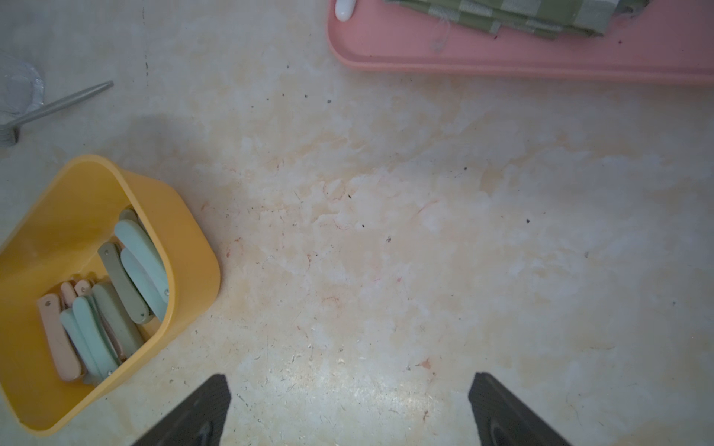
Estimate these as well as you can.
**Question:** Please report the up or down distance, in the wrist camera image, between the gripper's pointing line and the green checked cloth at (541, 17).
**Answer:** up 13.6 cm

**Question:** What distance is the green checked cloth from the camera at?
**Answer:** 17.1 cm

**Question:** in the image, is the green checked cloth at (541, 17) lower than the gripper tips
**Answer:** no

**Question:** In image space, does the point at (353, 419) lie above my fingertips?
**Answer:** no

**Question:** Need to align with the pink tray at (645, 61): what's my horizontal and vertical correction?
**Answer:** right 19.4 cm, then up 11.1 cm

